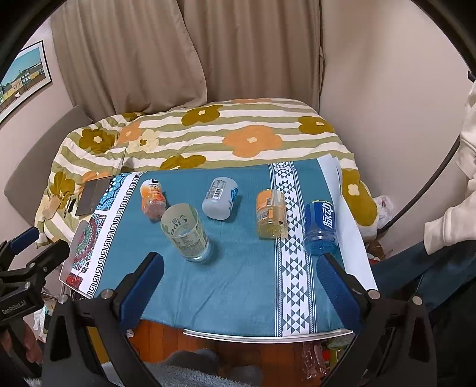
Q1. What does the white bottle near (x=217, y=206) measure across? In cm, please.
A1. About 5.8 centimetres, judging by the image.

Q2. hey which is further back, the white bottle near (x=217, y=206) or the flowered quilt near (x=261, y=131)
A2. The flowered quilt is the more distant one.

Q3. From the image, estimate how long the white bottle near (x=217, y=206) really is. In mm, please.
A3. close to 91 millimetres

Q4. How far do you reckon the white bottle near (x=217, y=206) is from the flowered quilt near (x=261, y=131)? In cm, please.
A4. Straight line: 71.0 centimetres.

